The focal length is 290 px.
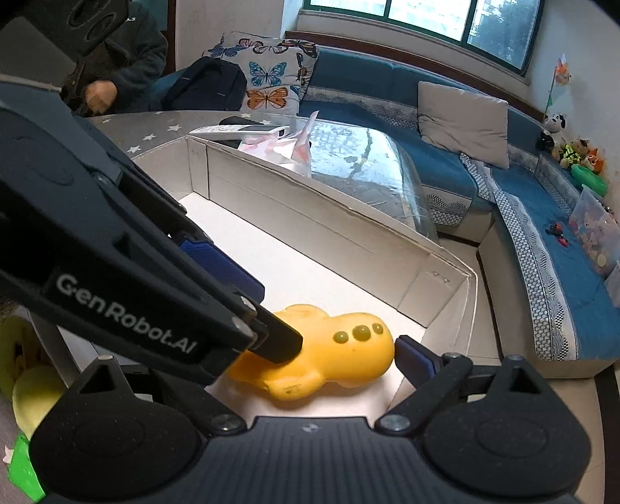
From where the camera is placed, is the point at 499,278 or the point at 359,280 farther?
the point at 499,278

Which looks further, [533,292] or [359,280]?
[533,292]

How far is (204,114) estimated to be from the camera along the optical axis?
468 millimetres

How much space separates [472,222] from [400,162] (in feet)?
3.385

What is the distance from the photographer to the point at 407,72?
1.335 metres

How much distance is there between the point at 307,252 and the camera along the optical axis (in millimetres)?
242

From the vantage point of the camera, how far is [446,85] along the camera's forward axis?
4.431 feet

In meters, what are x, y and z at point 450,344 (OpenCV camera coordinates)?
(0.075, 0.040, 0.139)

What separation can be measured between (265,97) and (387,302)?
1.414 m

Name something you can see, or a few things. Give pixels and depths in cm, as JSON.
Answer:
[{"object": "remote", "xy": [240, 129], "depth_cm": 34.0}, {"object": "box", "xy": [310, 216], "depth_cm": 21.8}]

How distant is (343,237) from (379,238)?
2.9cm

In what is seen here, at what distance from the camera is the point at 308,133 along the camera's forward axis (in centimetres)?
26.0

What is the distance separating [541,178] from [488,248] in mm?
837

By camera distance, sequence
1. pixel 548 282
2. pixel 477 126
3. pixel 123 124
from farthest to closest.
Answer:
1. pixel 477 126
2. pixel 548 282
3. pixel 123 124

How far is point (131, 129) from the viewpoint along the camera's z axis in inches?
16.43

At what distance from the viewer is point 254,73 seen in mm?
1238

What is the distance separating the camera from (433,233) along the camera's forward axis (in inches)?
12.09

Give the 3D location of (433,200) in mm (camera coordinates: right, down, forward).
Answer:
(555, -313, 1196)
